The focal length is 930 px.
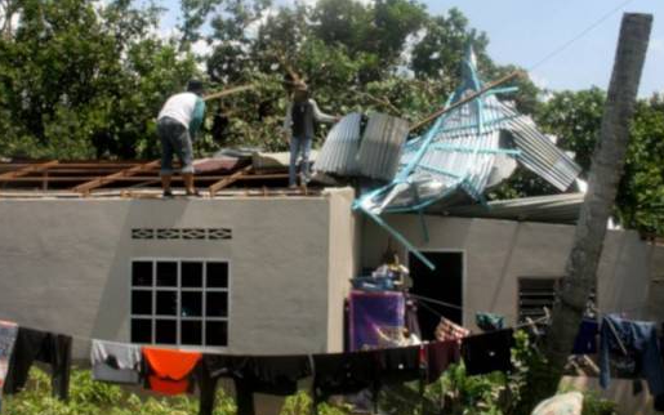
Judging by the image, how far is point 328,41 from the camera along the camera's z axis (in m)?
26.5

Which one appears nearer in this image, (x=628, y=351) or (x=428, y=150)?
(x=628, y=351)

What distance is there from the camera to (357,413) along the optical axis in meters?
11.9

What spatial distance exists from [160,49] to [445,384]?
1452 cm

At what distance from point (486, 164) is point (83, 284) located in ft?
20.1

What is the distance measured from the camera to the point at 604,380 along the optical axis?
11.7 m

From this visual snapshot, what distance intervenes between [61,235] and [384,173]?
184 inches

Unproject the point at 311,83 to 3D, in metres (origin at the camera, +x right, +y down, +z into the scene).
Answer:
(-0.52, -3.12, 23.34)

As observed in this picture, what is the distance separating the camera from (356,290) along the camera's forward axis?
12.8 m

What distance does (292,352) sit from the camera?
11.9 m

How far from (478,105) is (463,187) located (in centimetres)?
193

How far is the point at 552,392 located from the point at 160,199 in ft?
18.7

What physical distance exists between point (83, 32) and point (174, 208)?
41.9ft

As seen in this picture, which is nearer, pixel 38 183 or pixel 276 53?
pixel 38 183

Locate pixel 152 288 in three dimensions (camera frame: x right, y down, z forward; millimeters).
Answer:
(-2413, 1085, 12475)

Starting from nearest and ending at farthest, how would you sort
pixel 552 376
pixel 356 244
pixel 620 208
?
pixel 552 376, pixel 356 244, pixel 620 208

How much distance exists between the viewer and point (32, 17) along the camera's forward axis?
23.7 m

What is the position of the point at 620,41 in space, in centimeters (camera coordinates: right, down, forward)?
(357, -205, 1158)

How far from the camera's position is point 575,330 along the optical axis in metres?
11.6

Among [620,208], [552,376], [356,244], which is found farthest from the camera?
[620,208]

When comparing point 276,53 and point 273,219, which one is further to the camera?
point 276,53

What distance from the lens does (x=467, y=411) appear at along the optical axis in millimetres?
11847

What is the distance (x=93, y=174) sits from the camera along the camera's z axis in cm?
1525
